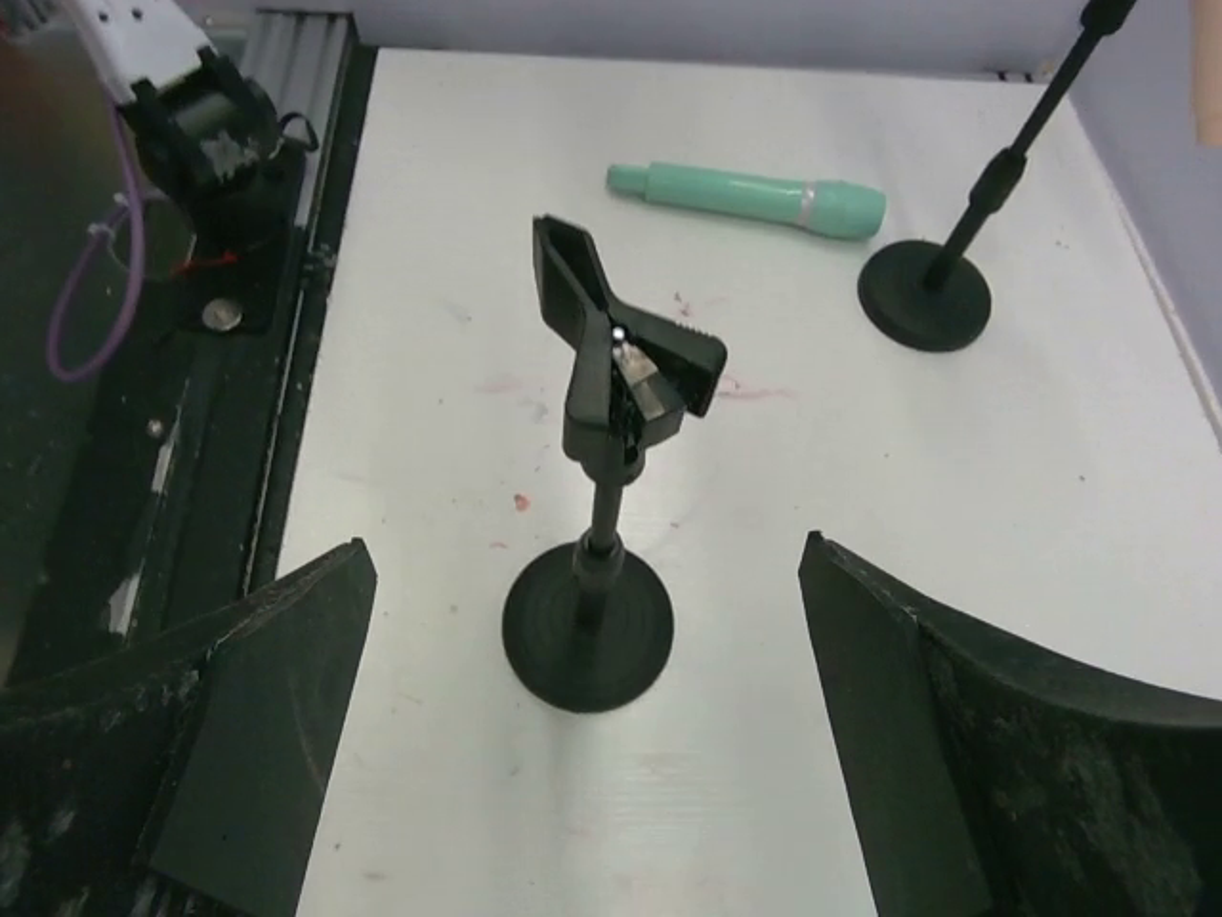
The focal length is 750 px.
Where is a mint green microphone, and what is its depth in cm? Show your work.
Location: (825, 209)
Edge pixels: (607, 171), (882, 217)
Apparent size = √((882 - 607)² + (217 - 171)²) = 279 px
True size ≈ 23.6 cm
Distance = focal length × true size / apparent size = 750 × 23.6 / 279 = 63.4 cm
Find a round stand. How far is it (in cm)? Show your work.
Location: (583, 667)
Edge pixels: (505, 619), (671, 642)
Apparent size = √((671 - 505)² + (642 - 619)²) = 168 px
True size ≈ 10.7 cm
Distance = focal length × true size / apparent size = 750 × 10.7 / 168 = 47.8 cm
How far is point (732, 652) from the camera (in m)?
0.486
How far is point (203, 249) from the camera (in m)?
0.593
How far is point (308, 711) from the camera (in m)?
0.118
